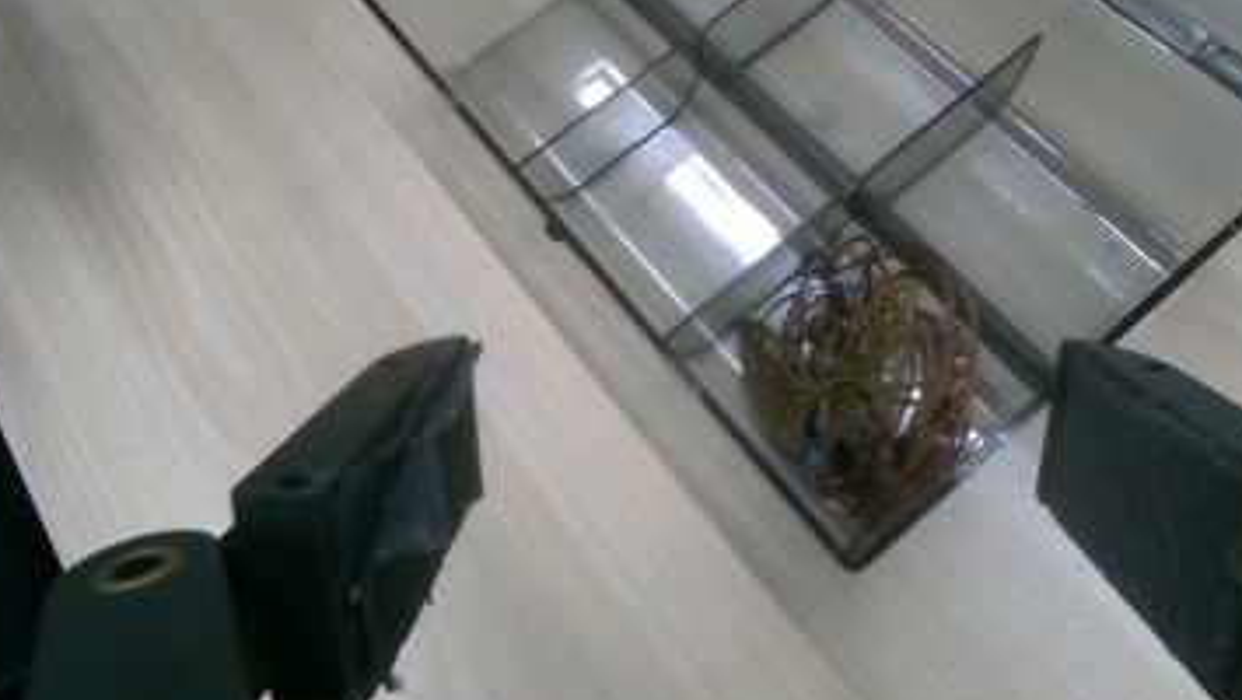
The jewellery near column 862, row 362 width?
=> 53 mm
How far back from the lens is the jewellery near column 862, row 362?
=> 164 mm
